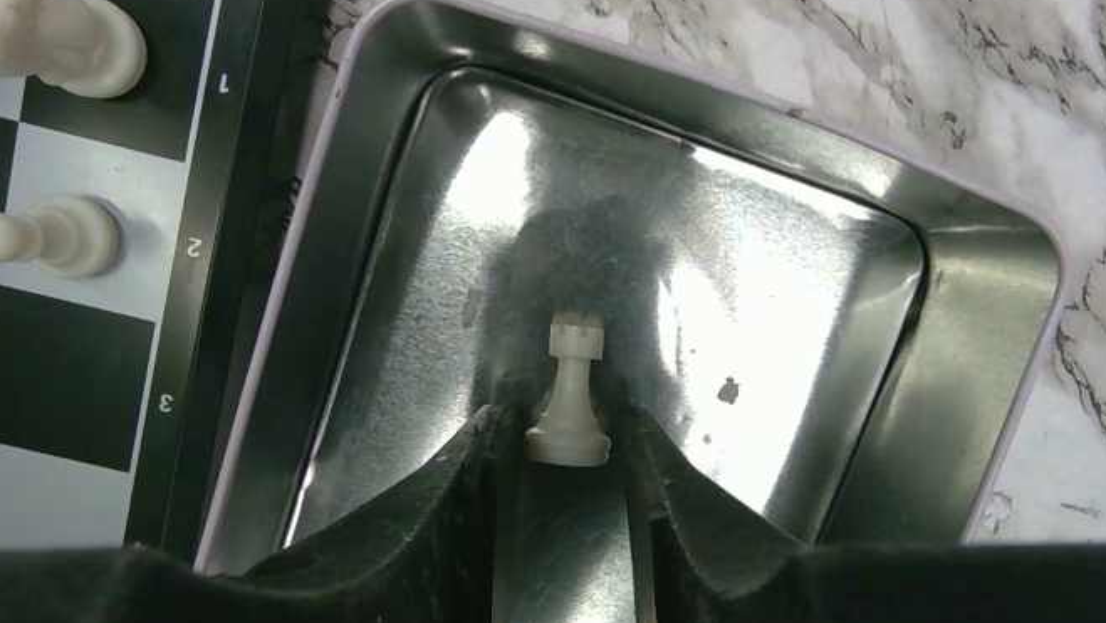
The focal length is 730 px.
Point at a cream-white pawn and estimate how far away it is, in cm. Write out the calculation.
Location: (64, 235)
Edge pixels: (37, 261), (50, 198)
Span in the image = √((50 − 37)² + (261 − 198)²) = 64 px
Actual span ≈ 1.2 cm
Distance = focal length × actual span / span in the image = 730 × 1.2 / 64 = 13.7 cm
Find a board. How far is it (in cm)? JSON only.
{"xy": [54, 378], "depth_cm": 14.3}
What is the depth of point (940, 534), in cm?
12.3
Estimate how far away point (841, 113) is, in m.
0.156
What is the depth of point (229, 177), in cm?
13.9
